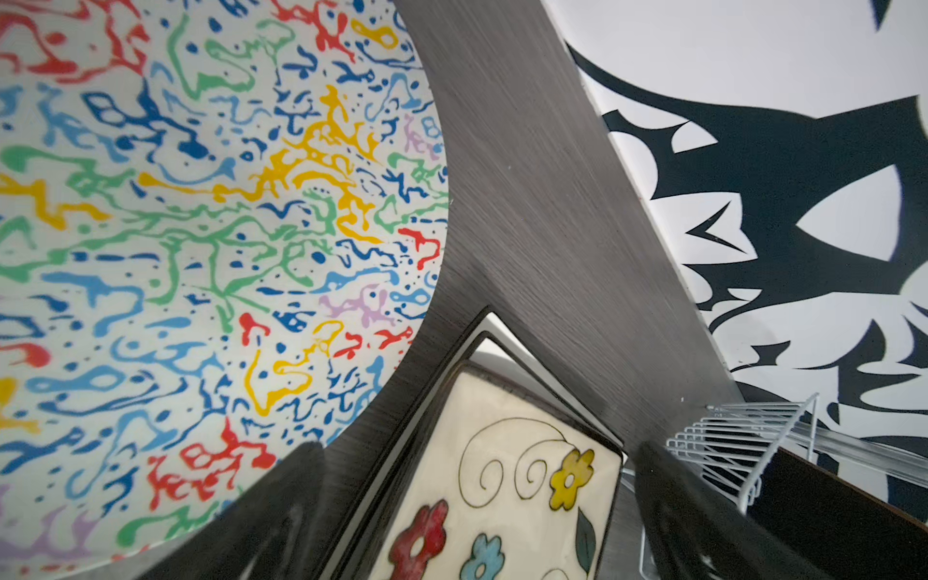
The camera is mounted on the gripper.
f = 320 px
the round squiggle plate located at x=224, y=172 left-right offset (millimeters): left by 98
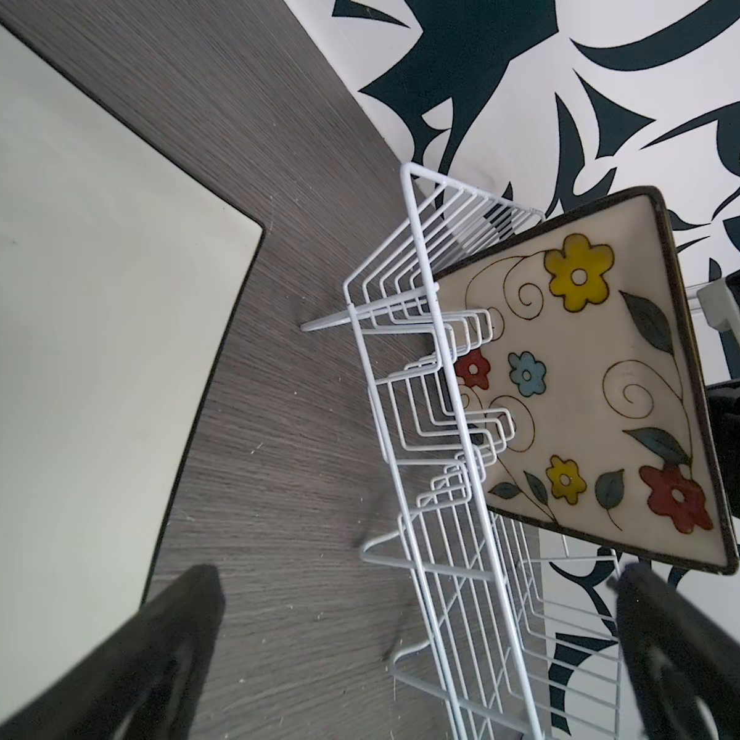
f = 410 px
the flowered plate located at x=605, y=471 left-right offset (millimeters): right by 136
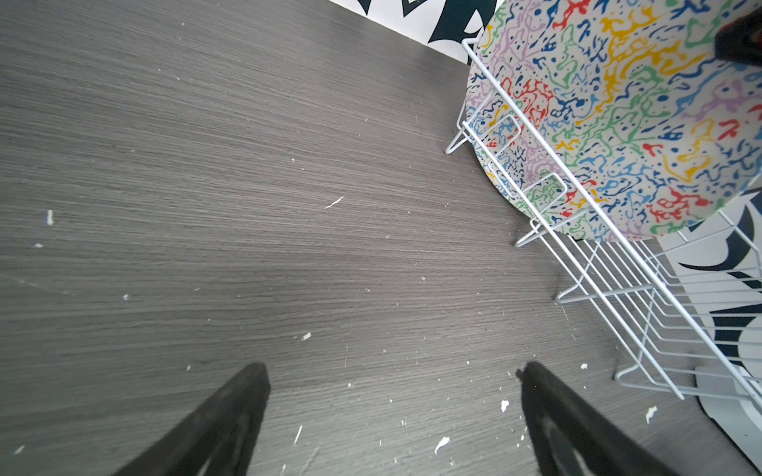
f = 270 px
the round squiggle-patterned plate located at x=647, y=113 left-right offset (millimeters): right by 233
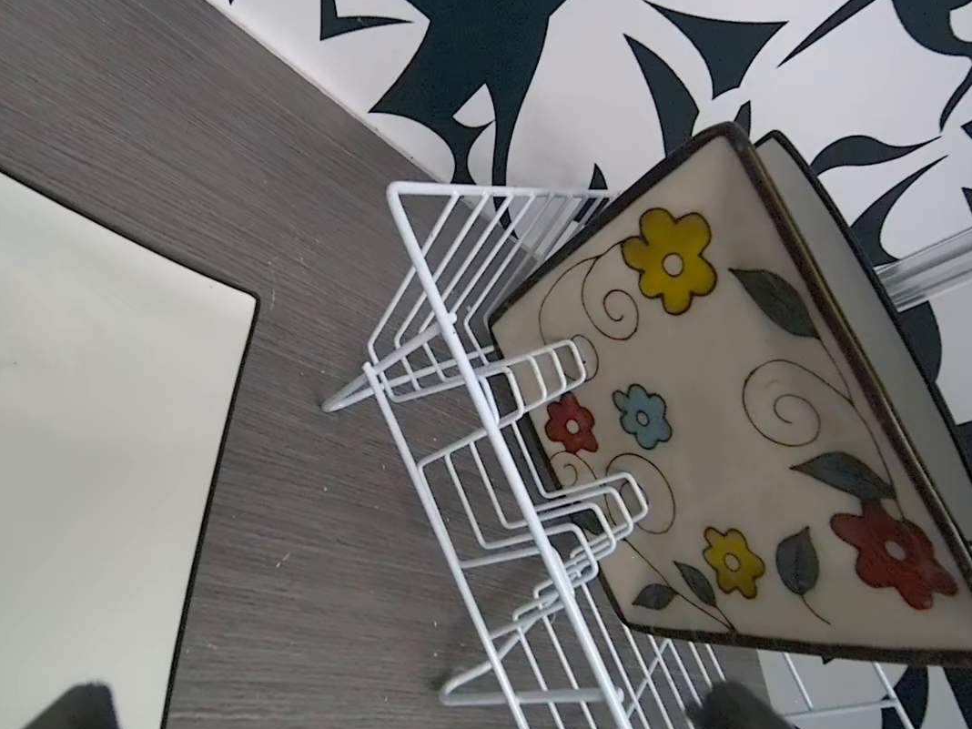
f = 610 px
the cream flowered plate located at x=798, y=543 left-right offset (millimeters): right by 182
